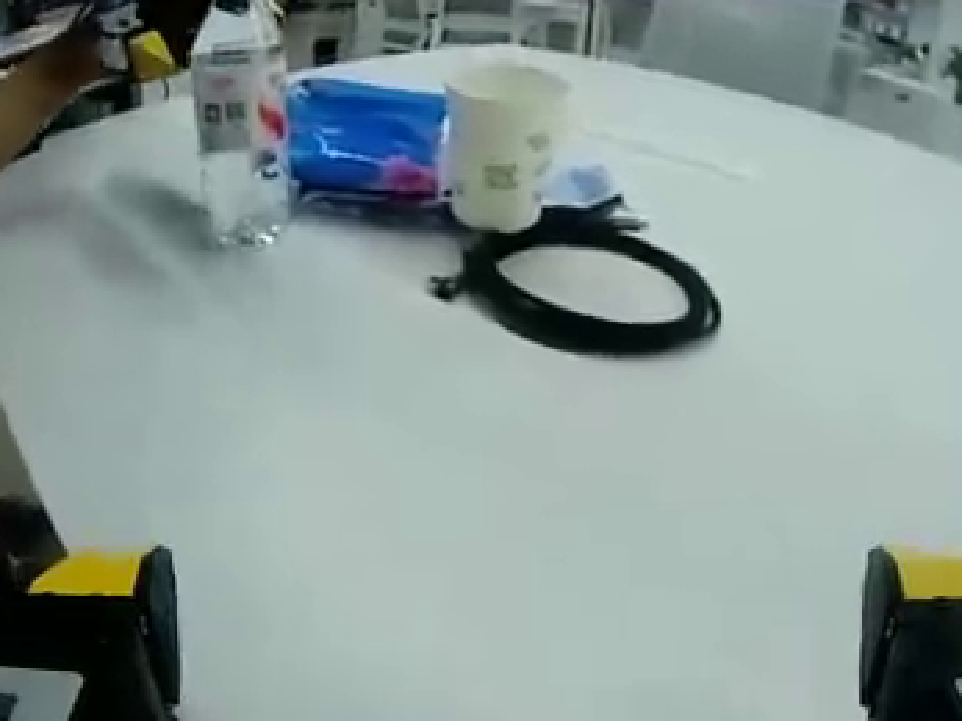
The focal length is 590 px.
If someone behind the camera can't find the bottle at pixel [237, 62], should I say check to the left or right of the white paper cup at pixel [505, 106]?
(A) left
(B) right
=> (A)
To correct an aim that landed on the white paper cup when the bottle at pixel [237, 62] was the target, which way in the image should it move, left or right?
(A) left
(B) right
=> (A)
